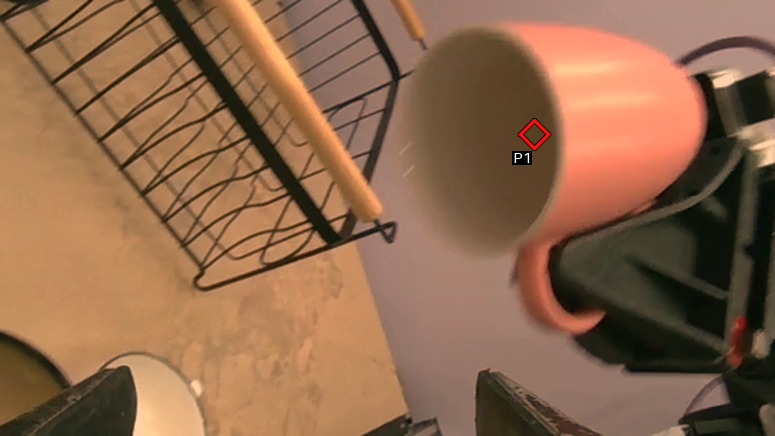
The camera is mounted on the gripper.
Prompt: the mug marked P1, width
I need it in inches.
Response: Something like 3.8in.

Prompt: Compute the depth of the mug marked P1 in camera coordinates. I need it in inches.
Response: Around 9.2in.

